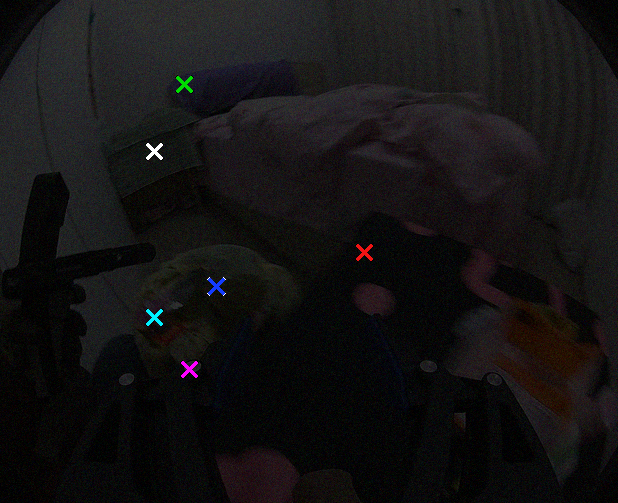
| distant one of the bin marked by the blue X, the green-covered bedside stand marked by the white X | The green-covered bedside stand |
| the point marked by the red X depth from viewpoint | 313 millimeters |
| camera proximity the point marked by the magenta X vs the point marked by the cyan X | The point marked by the magenta X |
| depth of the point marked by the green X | 1261 millimeters |
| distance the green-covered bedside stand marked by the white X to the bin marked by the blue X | 1436 millimeters |
